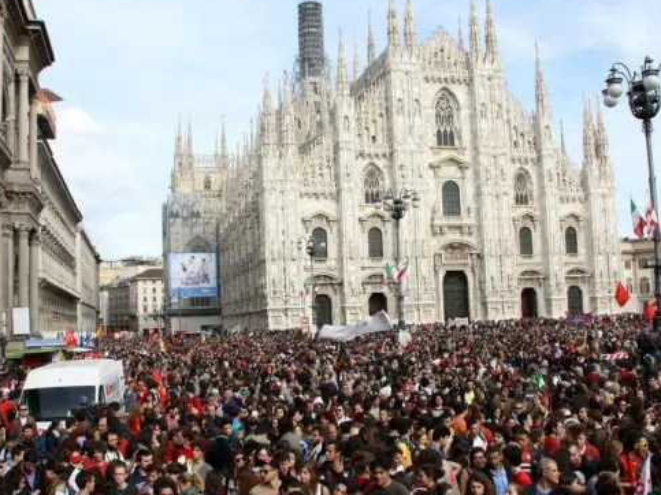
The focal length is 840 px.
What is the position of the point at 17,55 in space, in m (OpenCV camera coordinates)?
(-13.78, -8.45, 37.02)

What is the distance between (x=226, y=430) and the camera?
1074 centimetres

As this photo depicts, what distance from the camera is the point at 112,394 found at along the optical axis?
676 inches

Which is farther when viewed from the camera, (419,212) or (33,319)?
(419,212)

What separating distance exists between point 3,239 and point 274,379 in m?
18.8

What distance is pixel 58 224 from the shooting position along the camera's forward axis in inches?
2400

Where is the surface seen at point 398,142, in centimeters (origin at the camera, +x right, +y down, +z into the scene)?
(453, -693, 5525)

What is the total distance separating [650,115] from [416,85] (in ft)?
122

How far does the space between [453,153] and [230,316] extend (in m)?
25.1

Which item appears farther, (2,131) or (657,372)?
(2,131)

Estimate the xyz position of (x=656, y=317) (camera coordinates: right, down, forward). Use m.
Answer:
(7.98, 1.73, 20.32)

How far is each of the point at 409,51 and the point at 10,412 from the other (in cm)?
4573

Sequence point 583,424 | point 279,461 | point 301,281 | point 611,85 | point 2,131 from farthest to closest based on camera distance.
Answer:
point 301,281 > point 2,131 > point 611,85 > point 583,424 > point 279,461

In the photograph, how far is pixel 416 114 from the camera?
5612 cm

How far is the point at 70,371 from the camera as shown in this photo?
50.6ft

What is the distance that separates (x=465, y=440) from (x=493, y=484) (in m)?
1.97

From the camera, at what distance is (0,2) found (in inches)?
1188

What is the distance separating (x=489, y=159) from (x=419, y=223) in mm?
6926

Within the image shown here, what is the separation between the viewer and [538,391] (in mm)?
15061

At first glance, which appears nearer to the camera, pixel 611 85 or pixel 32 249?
pixel 611 85

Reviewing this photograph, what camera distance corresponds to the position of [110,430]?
1077cm

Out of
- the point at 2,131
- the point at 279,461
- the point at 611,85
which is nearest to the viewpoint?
the point at 279,461

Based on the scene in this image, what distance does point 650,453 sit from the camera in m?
8.33
